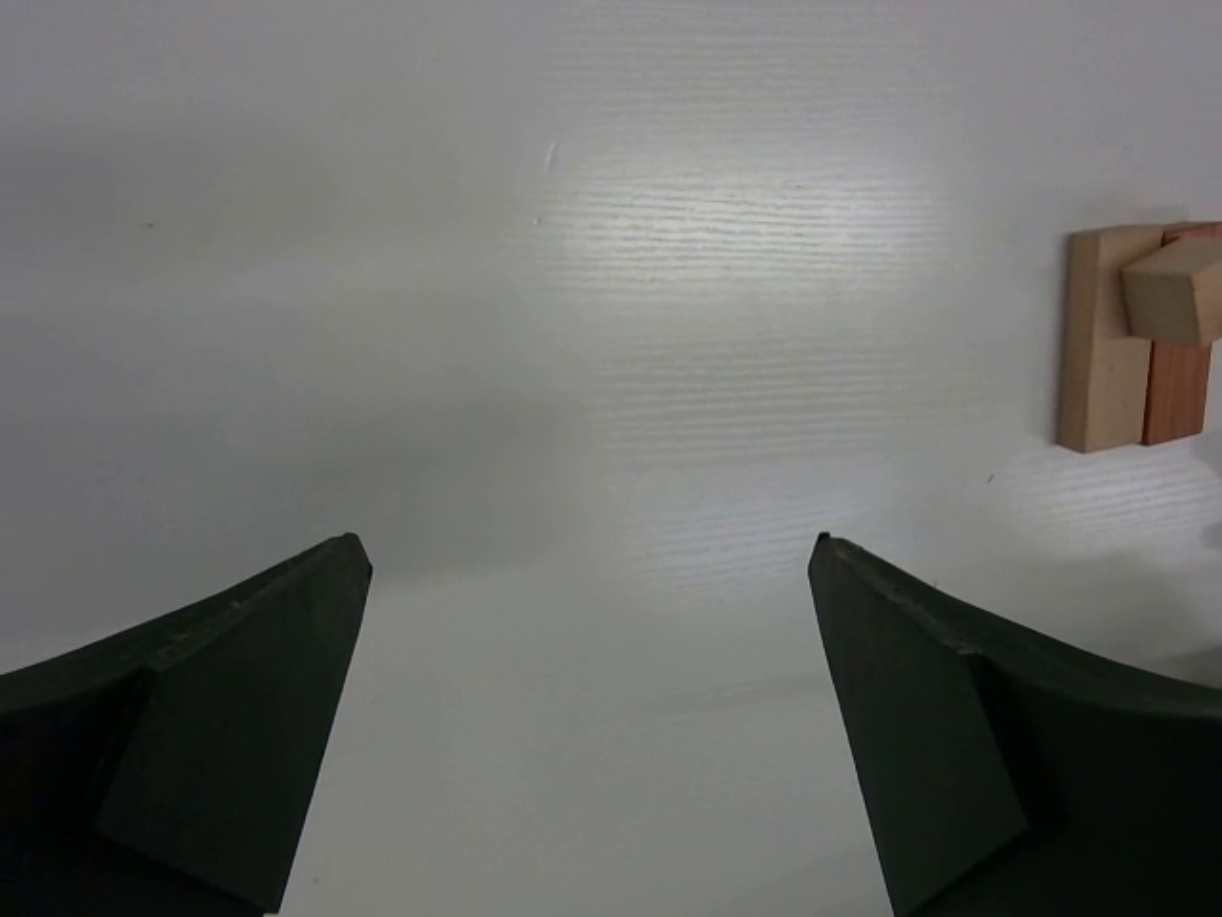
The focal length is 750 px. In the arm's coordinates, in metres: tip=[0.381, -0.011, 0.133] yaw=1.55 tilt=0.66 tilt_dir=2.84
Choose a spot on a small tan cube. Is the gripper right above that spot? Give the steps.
Small tan cube: pixel (1173, 287)
Where the gripper would land: (524, 431)
Offset right in the picture ≈ 0.236 m
Offset up in the picture ≈ 0.049 m
Picture right, in the arm's axes = (cos(yaw), sin(yaw)) = (cos(1.55), sin(1.55)) = (0.021, 1.000)
Picture up, in the arm's axes = (-sin(yaw), cos(yaw)) = (-1.000, 0.021)
Move = offset right × picture right + offset up × picture up = 0.236 × (0.021, 1.000) + 0.049 × (-1.000, 0.021) = (-0.044, 0.237) m
Goal = tip + move = (0.381, -0.011) + (-0.044, 0.237) = (0.337, 0.226) m
Length of the move = √((-0.044)² + 0.237²) = 0.241 m
Lined up (within 0.02 m)? 0.241 ≥ 0.02, so no
